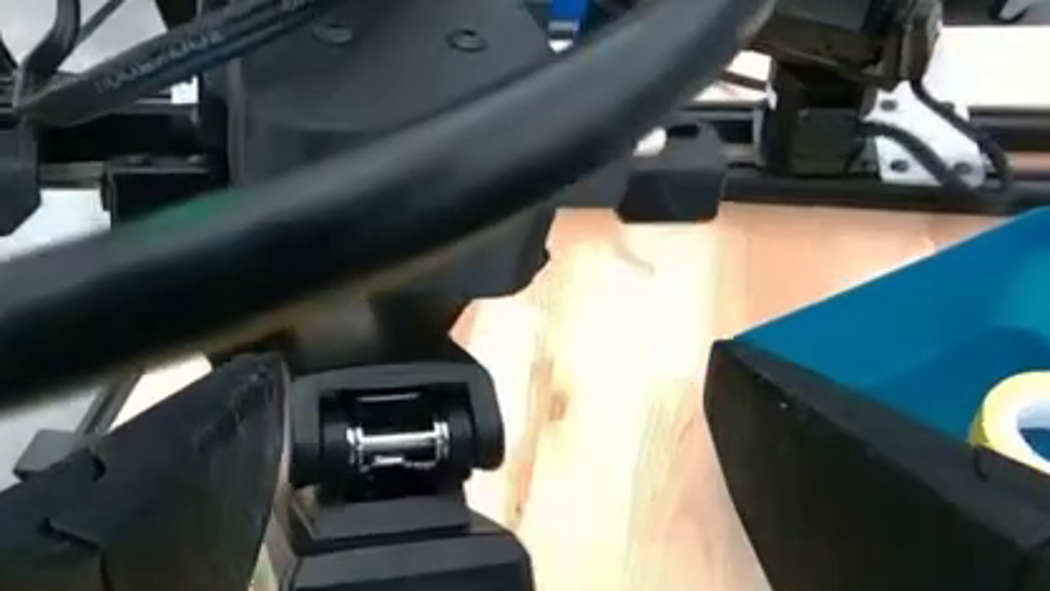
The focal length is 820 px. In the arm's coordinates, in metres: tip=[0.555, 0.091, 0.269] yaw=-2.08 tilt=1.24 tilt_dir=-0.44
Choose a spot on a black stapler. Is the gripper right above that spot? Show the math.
Black stapler: at (390, 511)
Where the gripper would land: (503, 422)
Offset right in the picture ≈ -0.018 m
Offset up in the picture ≈ -0.008 m
Picture right, in the arm's axes = (cos(yaw), sin(yaw)) = (cos(-2.08), sin(-2.08)) = (-0.487, -0.873)
Picture up, in the arm's axes = (-sin(yaw), cos(yaw)) = (0.873, -0.487)
Move = offset right × picture right + offset up × picture up = -0.018 × (-0.487, -0.873) + (-0.008) × (0.873, -0.487) = (0.002, 0.020) m
New position = tip + move = (0.555, 0.091) + (0.002, 0.020) = (0.557, 0.111) m
Distance to move = √(0.002² + 0.020²) = 0.02010 m
Lined up (within 0.02 m)? 0.02010 ≥ 0.02, so no
